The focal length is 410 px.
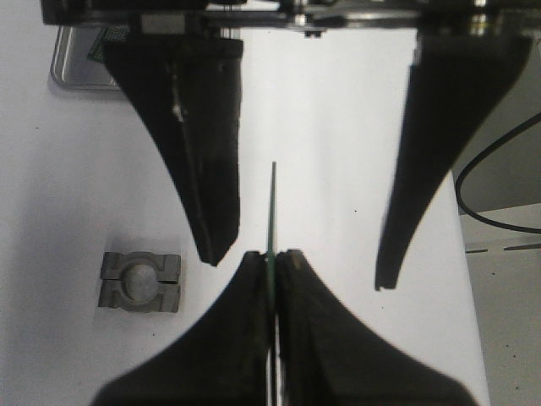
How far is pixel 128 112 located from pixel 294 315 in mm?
290

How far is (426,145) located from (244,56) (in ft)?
0.945

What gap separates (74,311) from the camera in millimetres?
284

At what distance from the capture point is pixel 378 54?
368 millimetres

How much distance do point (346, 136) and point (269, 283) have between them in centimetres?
25.4

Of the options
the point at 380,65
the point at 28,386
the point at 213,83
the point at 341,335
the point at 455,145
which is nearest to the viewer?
the point at 341,335

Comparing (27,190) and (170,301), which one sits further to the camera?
(27,190)

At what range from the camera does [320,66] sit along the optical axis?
0.361 metres

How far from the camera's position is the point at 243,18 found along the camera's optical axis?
0.113 meters

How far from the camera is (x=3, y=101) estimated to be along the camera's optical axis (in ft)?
1.084

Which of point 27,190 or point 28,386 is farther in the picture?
point 27,190

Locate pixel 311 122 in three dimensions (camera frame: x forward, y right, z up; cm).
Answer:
(34.2, 3.3, 5.1)

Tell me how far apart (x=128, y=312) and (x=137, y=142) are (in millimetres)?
128

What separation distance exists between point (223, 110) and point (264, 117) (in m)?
0.220

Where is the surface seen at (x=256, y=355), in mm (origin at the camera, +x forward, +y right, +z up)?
(69, -2, -29)

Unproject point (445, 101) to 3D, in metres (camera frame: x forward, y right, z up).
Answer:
(0.090, 0.038, 0.018)

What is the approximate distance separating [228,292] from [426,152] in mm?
56

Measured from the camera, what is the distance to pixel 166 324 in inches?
11.21

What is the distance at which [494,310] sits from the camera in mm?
643

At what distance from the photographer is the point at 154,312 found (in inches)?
11.28

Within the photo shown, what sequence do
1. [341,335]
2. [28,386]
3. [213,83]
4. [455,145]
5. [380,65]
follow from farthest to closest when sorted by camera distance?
[380,65]
[28,386]
[213,83]
[455,145]
[341,335]

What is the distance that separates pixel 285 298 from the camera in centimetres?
9.4

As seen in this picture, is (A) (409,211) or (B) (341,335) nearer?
(B) (341,335)
